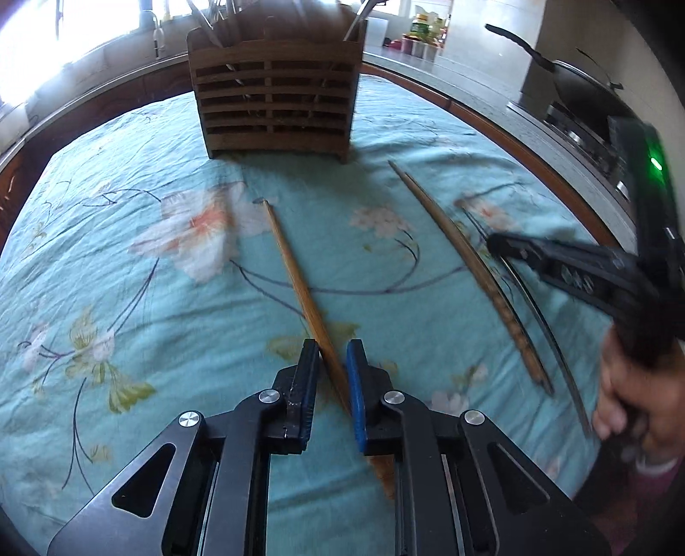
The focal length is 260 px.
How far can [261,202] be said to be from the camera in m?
0.19

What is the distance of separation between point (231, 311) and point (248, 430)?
0.277 ft

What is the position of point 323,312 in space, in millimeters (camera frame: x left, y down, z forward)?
(4, 17, 142)

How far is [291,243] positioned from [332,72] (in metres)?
0.14

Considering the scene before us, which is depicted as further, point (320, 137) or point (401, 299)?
point (320, 137)

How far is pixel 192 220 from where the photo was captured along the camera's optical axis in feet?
0.57

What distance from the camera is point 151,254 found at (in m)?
0.15

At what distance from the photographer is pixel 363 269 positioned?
16.0 cm

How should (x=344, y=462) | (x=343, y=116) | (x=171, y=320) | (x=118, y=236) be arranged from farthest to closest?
(x=343, y=116)
(x=118, y=236)
(x=171, y=320)
(x=344, y=462)

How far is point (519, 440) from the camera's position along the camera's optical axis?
101mm

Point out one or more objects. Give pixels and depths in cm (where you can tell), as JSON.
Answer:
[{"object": "wooden chopstick", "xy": [299, 282], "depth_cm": 14.9}, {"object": "slatted wooden holder", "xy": [274, 102], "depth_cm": 18.3}, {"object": "pan", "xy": [569, 72]}]

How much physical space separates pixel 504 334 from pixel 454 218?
0.10m

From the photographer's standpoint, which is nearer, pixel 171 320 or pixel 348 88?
pixel 171 320

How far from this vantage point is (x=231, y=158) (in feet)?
0.73

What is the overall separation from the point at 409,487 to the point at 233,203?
0.20 m

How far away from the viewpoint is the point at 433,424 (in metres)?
0.07

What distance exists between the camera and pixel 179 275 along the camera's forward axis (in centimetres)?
14.6

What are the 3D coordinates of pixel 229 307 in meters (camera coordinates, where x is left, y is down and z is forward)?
(0.055, 0.015, 0.138)
